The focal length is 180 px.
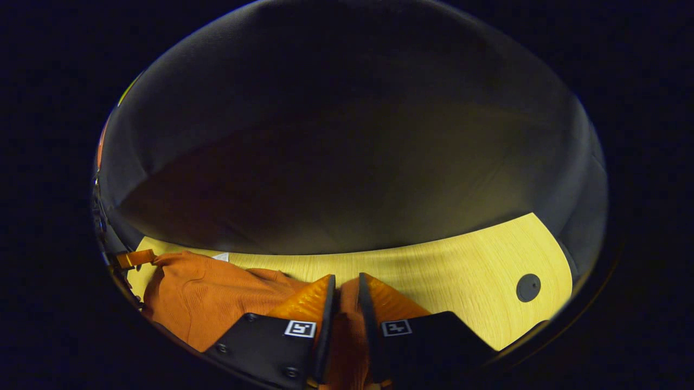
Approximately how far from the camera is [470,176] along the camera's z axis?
133 mm

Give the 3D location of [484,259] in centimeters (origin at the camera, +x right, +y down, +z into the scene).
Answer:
(19.4, 9.7, 17.4)

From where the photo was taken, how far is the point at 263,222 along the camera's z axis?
0.168 metres

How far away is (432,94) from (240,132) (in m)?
0.125

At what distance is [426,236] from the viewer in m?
0.210

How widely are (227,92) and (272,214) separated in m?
0.130

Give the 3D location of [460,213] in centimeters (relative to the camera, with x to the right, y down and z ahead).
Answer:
(13.4, 1.9, 17.6)

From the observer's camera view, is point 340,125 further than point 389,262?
No

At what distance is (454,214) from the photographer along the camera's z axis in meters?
0.176

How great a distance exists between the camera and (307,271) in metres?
0.212

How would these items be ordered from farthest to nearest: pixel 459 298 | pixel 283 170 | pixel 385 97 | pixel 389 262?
pixel 389 262
pixel 459 298
pixel 283 170
pixel 385 97

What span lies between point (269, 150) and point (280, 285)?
18.5cm

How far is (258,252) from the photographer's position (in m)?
0.232

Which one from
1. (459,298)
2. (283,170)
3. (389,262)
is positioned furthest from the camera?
(389,262)

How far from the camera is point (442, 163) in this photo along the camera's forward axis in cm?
12.2

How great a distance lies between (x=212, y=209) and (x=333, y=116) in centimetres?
16.8

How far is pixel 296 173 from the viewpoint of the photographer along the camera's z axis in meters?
0.121

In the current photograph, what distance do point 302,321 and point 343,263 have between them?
0.155 meters

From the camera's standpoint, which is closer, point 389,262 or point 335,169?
point 335,169

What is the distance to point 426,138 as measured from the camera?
105mm

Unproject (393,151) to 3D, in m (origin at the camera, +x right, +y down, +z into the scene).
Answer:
(0.031, -0.037, 0.113)

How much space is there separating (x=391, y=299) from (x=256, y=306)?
6.23 inches

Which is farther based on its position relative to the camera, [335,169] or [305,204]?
[305,204]
